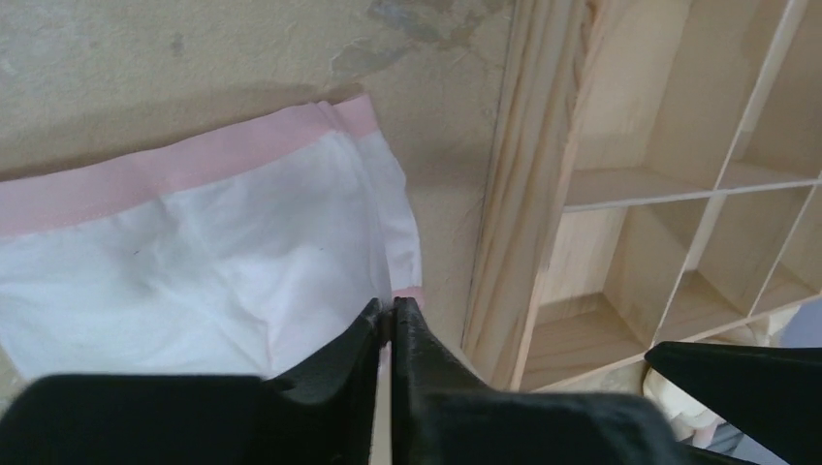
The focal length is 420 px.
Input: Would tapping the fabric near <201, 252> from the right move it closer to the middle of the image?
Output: no
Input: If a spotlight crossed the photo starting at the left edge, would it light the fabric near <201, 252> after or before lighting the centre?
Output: before
